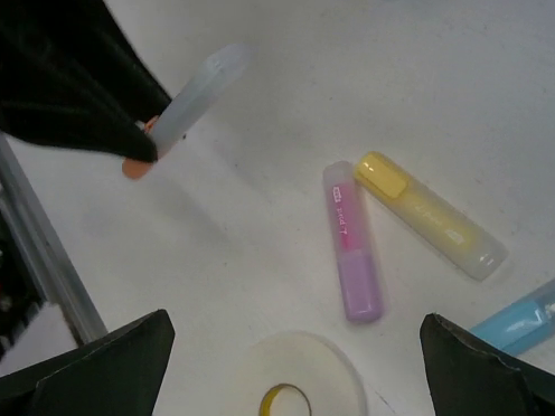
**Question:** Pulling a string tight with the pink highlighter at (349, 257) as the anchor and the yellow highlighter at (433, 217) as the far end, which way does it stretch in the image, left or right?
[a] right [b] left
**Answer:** a

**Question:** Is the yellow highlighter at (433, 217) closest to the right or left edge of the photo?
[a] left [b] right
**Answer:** b

